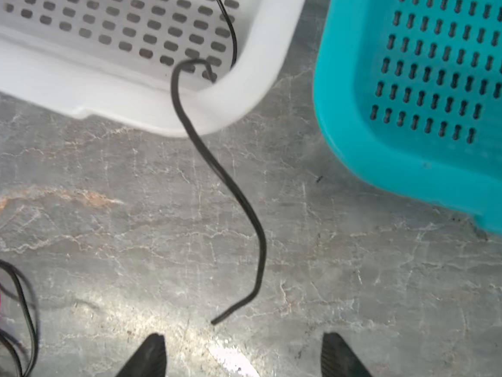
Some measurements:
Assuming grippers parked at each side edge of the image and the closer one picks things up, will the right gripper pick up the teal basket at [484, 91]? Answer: Yes.
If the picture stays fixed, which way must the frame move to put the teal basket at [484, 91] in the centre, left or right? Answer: Right.
